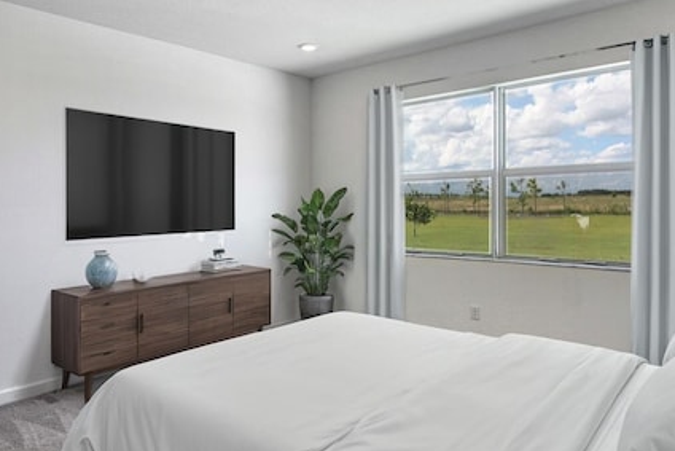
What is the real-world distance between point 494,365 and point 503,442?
0.68 m

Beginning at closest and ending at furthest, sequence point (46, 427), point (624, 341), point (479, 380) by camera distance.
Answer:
point (479, 380), point (46, 427), point (624, 341)

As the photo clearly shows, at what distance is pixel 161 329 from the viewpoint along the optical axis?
377cm

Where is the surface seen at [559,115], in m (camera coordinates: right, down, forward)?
(1.66, -0.82, 4.04)

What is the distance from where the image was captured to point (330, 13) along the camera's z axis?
368 cm

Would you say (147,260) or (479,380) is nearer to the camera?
(479,380)

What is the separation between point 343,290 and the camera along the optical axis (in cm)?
523

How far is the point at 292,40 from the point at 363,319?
7.80 ft

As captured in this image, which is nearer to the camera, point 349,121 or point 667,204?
point 667,204

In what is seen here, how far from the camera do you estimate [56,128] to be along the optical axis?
371 cm

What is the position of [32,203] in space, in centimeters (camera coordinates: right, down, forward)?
(-201, -14, 359)

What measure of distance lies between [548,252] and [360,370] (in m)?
2.47

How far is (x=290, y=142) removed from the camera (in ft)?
17.5

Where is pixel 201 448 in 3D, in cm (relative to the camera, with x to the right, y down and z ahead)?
(-42, 70, 165)

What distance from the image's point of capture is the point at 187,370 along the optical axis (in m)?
2.14

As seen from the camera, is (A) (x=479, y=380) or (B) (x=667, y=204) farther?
(B) (x=667, y=204)

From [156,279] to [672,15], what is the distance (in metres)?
3.93

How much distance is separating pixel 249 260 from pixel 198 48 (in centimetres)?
186

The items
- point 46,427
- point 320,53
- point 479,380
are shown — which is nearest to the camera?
point 479,380

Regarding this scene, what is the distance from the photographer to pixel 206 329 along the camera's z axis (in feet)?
13.3

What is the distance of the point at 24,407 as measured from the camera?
3.38 meters

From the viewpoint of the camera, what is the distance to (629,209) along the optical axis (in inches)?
147

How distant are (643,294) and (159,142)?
3634mm
